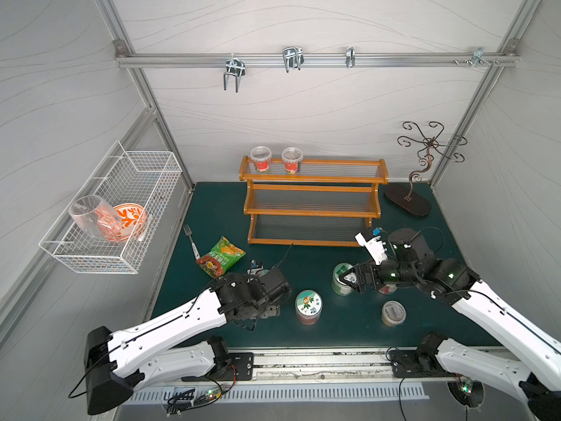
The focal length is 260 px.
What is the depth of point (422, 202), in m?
1.16
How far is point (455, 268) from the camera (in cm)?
50.4
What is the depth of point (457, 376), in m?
0.74
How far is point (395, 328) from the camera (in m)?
0.82
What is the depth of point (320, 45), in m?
0.82
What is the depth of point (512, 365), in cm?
51.3
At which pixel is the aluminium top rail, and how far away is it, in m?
(122, 60), 0.799 m
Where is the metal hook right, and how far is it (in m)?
(479, 53), 0.788 m
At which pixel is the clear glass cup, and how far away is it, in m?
(89, 212), 0.483 m
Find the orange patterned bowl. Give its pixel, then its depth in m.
(133, 217), 0.690 m
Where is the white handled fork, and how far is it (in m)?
(188, 231), 1.064 m
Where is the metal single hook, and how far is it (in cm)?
(350, 59), 80.4 cm
